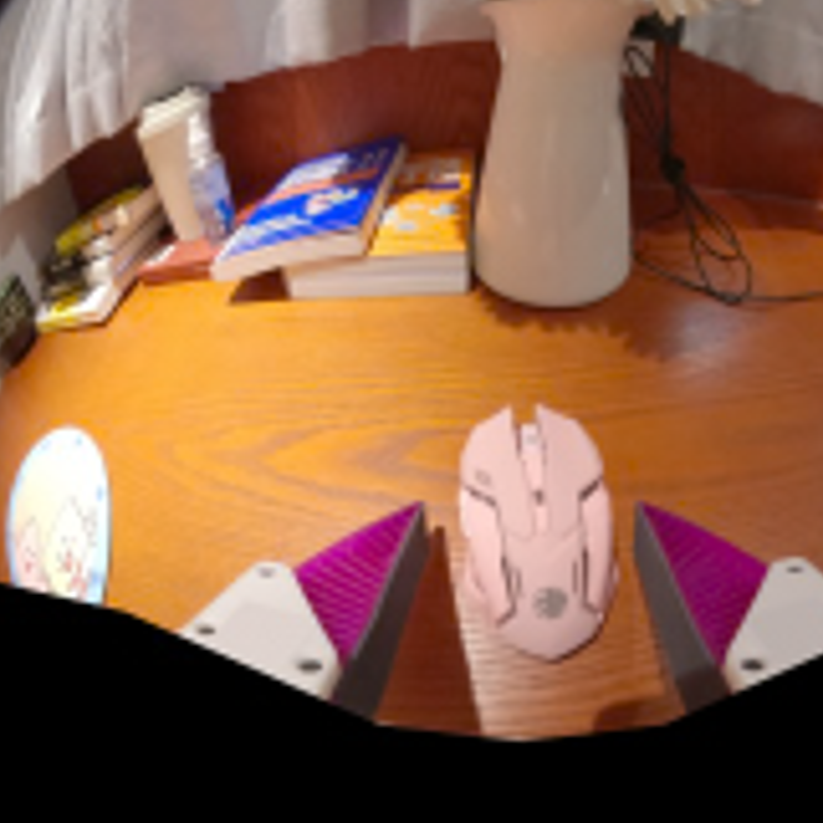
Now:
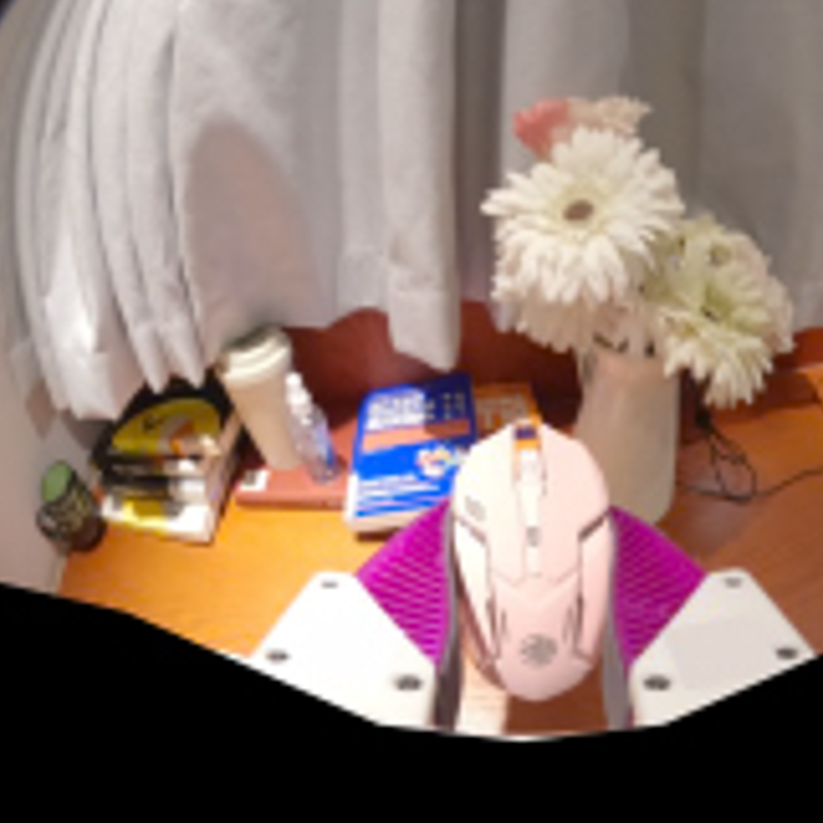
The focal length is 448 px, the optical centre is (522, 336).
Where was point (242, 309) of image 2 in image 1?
[166, 65]
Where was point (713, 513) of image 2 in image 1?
[693, 309]
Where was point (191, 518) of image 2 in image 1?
[96, 297]
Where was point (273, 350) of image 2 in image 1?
[186, 99]
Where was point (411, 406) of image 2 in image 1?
[329, 165]
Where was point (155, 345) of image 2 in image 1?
[85, 106]
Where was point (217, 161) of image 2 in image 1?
out of view
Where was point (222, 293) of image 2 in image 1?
[148, 48]
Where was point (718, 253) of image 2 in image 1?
out of view
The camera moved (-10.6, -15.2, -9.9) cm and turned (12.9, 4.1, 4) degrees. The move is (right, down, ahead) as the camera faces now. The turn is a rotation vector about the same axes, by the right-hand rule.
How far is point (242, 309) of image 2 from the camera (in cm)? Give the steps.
In image 1: (166, 65)
Lens distortion: too large to triangulate
Depth by eye ≈ 38.0 cm
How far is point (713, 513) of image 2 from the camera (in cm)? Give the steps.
In image 1: (693, 309)
Lens distortion: too large to triangulate
Depth by eye ≈ 43.8 cm
